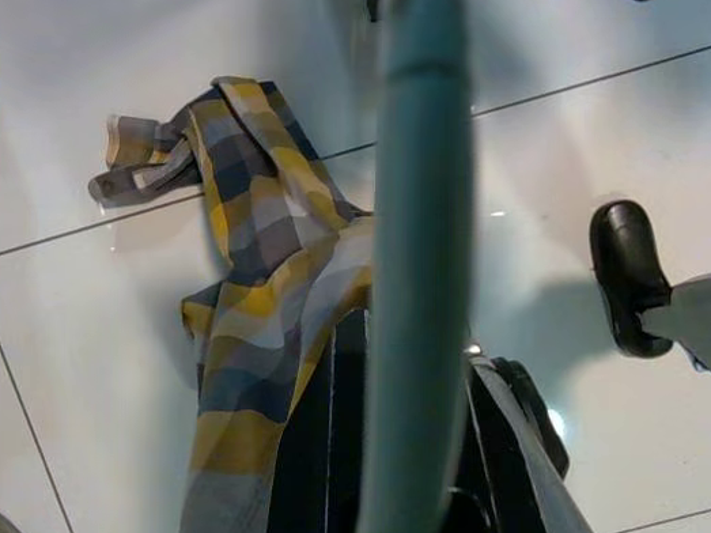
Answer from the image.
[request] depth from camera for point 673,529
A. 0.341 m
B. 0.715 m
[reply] B. 0.715 m
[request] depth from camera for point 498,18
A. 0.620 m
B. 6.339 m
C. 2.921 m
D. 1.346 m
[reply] A. 0.620 m
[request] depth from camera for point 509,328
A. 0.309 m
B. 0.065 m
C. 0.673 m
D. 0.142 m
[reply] C. 0.673 m
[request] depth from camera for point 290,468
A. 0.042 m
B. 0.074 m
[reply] B. 0.074 m
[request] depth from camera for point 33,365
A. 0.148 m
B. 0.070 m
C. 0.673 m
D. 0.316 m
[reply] C. 0.673 m
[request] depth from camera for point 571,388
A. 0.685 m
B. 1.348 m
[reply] A. 0.685 m
